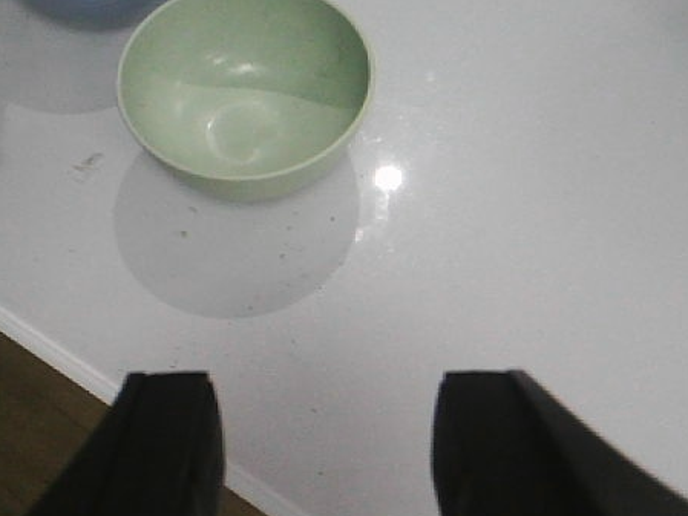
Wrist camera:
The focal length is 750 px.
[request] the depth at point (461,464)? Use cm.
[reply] Approximately 9.9cm.
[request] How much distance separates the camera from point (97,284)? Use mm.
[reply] 397mm.
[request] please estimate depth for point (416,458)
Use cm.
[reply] It's about 36.4cm away.
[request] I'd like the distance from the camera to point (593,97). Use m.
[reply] I'd say 0.464m.
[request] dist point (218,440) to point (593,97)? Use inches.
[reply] They're about 16.1in apart.
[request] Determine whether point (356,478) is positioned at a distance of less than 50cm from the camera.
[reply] yes
